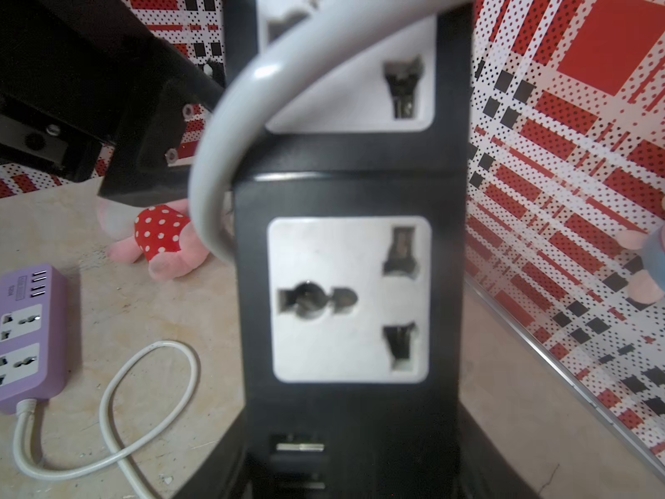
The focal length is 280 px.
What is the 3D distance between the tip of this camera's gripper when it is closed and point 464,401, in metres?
0.347

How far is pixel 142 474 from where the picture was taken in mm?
290

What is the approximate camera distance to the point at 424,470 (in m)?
0.063

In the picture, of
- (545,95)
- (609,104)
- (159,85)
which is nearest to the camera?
(159,85)

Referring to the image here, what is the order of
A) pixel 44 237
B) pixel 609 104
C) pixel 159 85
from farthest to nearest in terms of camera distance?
pixel 44 237 > pixel 609 104 > pixel 159 85

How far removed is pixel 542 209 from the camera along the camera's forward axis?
1.281 feet

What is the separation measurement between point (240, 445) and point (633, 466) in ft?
1.745

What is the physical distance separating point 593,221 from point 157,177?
46.9cm

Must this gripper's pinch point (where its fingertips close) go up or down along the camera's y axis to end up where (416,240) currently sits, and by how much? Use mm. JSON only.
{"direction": "up", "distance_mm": 51}

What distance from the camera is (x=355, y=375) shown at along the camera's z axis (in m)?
0.060

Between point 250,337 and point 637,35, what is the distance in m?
0.431

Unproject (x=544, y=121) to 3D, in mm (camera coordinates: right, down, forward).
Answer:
(277, -155, 345)

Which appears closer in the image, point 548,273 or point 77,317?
point 77,317

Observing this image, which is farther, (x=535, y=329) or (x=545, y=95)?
(x=535, y=329)

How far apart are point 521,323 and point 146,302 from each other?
0.594m

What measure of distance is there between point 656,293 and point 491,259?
255 millimetres

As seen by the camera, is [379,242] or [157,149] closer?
[379,242]

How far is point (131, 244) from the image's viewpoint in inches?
16.27

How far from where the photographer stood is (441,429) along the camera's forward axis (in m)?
0.061

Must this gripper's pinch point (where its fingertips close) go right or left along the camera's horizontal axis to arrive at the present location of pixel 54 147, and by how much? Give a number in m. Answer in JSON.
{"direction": "left", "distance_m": 0.116}

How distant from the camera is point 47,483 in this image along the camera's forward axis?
280 millimetres

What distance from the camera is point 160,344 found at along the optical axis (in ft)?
1.194

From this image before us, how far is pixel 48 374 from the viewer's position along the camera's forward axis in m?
0.309

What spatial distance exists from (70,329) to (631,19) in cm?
69.6

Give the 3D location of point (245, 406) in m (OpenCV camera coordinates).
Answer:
(-0.019, 0.033, 0.064)

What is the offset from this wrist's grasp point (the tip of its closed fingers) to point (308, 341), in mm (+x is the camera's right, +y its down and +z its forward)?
(-12, -31, -35)

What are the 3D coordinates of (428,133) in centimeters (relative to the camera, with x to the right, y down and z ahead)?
(1.8, -2.1, 5.2)
